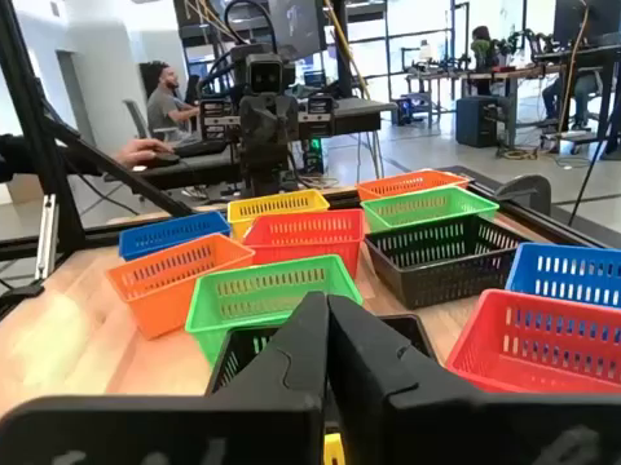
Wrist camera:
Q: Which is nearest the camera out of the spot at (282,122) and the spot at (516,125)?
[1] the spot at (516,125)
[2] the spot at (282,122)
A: [2] the spot at (282,122)
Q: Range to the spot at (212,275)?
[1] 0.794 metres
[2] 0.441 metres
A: [2] 0.441 metres
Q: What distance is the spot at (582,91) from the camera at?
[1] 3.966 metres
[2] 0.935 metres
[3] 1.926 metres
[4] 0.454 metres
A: [1] 3.966 metres
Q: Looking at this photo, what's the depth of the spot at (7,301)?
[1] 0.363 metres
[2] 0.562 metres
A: [2] 0.562 metres
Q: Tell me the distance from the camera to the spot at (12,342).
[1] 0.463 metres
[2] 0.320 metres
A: [1] 0.463 metres
